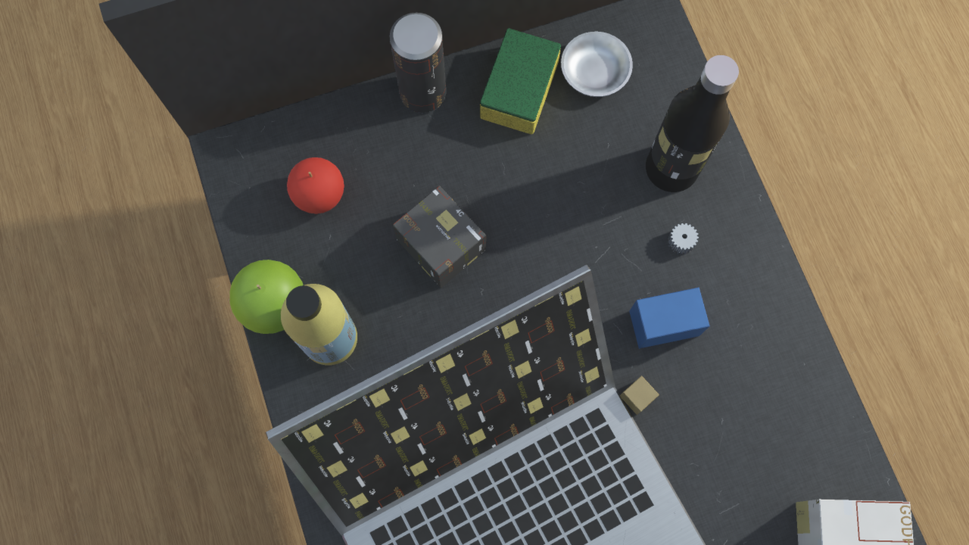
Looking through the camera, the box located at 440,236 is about 1007 mm away.
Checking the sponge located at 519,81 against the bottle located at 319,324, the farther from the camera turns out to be the sponge.
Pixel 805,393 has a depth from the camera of 1019 mm.
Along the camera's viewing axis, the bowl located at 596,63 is 1115 mm out.
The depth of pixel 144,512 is 1578 mm.
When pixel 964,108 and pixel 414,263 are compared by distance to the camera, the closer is pixel 414,263.
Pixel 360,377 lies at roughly 1022 mm from the camera.
